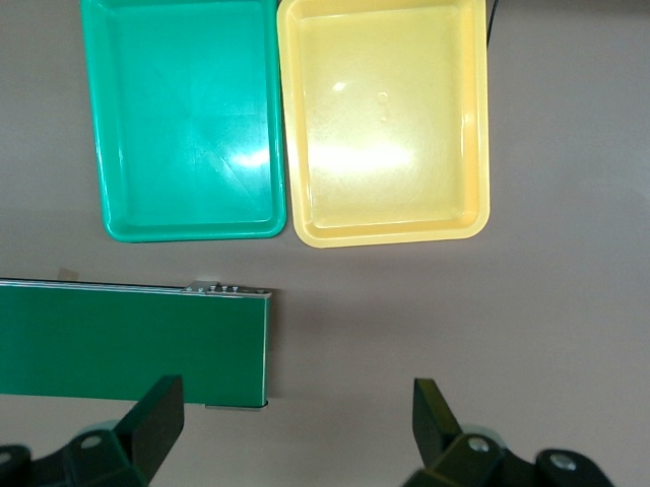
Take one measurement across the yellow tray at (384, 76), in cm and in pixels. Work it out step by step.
Physical span ≈ 26.3 cm
Edges: (287, 124), (487, 119)
Apparent span = sqrt((487 - 287)^2 + (124 - 119)^2) = 200 px
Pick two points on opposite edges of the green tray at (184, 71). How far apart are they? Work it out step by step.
Physical span ≈ 25.1 cm
Edges: (93, 122), (280, 114)
Apparent span = sqrt((280 - 93)^2 + (122 - 114)^2) = 187 px
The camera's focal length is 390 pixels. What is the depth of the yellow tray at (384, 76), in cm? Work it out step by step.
Distance = focal length * physical span / apparent span = 390 * 26.3 / 200 = 51.3 cm
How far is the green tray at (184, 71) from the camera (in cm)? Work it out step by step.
Distance = focal length * physical span / apparent span = 390 * 25.1 / 187 = 52.3 cm
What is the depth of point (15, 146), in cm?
54.9
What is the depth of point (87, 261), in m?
0.57
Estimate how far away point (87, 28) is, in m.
0.51
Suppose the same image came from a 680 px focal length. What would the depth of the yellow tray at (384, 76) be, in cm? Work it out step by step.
Distance = focal length * physical span / apparent span = 680 * 26.3 / 200 = 89.4 cm
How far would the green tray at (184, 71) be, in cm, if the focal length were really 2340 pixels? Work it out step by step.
Distance = focal length * physical span / apparent span = 2340 * 25.1 / 187 = 314.1 cm
